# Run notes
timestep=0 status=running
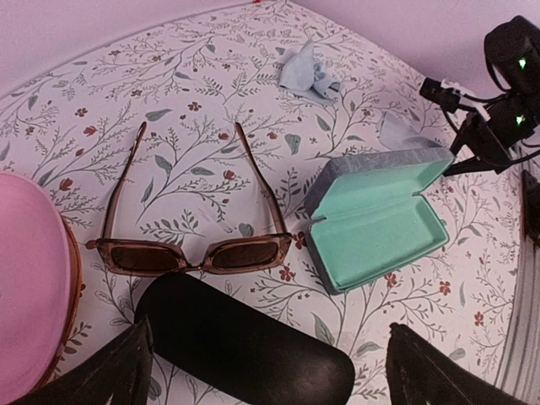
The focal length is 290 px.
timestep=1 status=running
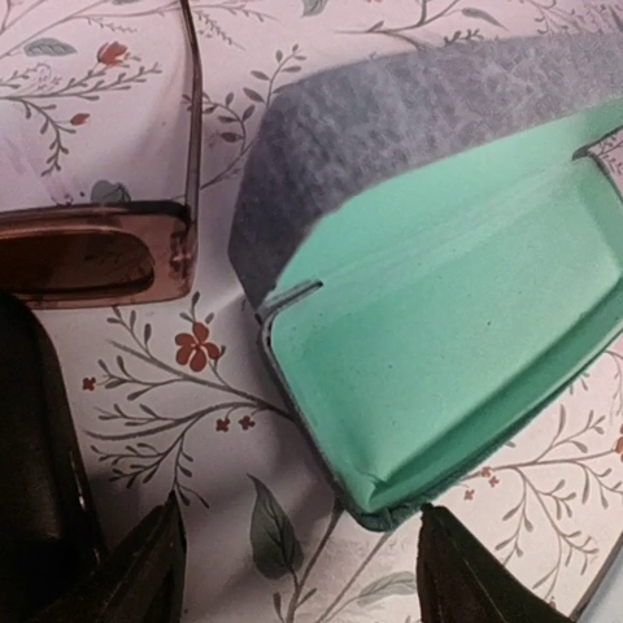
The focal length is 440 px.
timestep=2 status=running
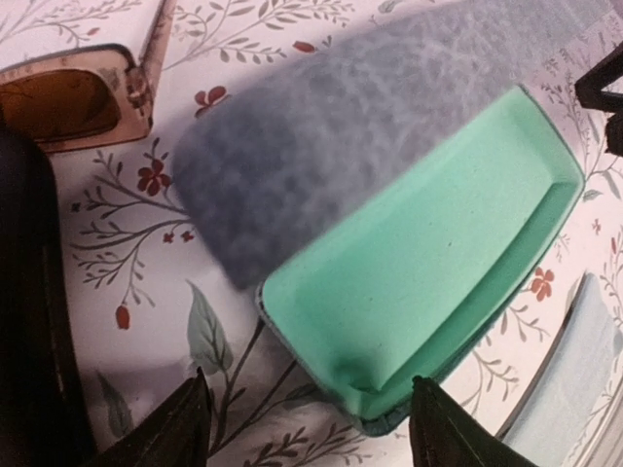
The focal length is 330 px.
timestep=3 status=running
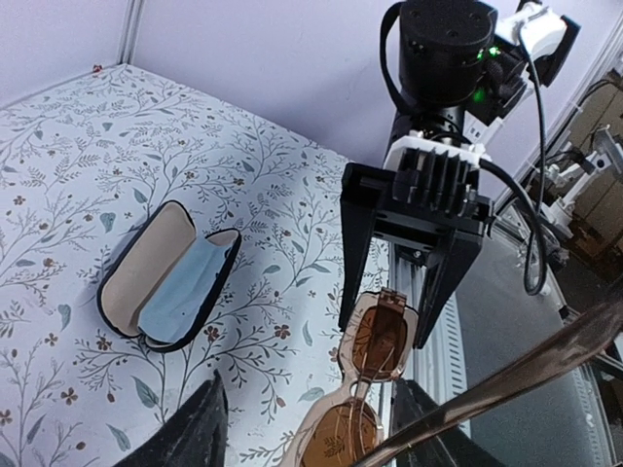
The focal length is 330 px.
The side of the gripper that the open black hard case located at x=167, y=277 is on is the left.
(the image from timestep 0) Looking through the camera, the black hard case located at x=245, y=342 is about 16.7cm away.
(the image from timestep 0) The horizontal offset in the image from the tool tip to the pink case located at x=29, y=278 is 18.6cm left.
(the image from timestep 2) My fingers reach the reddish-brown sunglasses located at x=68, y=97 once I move 7.5cm left, 9.0cm up and 2.6cm forward.
